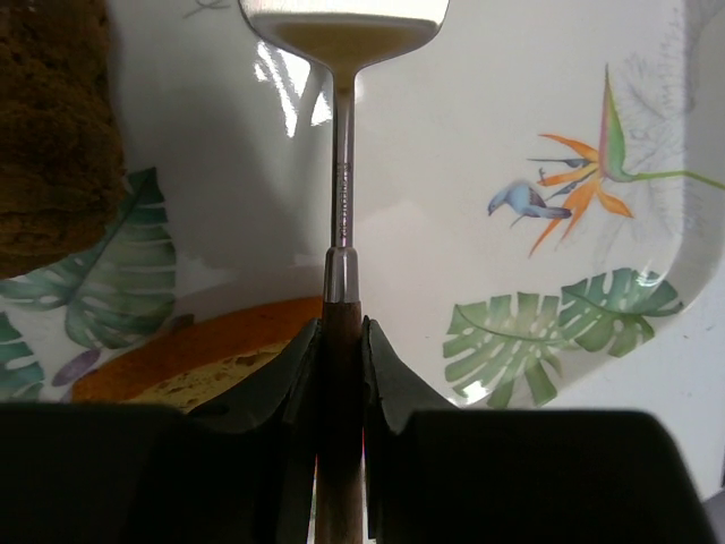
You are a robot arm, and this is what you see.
the point at (x=67, y=277) z distance from camera:
0.144 m.
sensor-to-thin spatula near (x=340, y=170) distance:
0.123 m.
